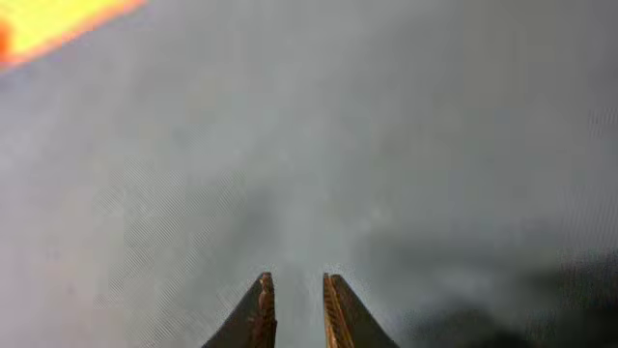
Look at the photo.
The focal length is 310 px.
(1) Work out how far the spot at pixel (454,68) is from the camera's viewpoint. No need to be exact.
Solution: 12 centimeters
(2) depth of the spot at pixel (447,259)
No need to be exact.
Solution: 12 centimeters
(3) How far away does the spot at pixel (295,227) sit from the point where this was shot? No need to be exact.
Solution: 13 centimeters
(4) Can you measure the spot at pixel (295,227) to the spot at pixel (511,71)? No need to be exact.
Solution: 10 centimeters
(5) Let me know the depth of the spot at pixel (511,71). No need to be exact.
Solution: 12 centimeters
